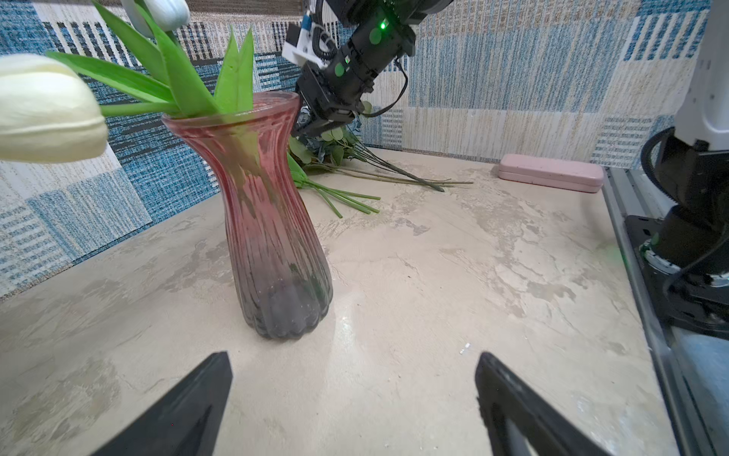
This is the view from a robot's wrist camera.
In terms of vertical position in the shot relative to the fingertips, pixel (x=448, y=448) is further down.
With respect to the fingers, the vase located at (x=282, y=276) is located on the left.
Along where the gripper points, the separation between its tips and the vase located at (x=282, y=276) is 13.1 cm.
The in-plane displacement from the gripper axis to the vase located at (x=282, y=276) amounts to 6.1 cm left and 6.3 cm down.
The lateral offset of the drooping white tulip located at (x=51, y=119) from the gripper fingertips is 10.8 cm left.
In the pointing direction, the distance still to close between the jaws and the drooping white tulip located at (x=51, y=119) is 3.9 cm.
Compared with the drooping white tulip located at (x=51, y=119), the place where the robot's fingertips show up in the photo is lower.
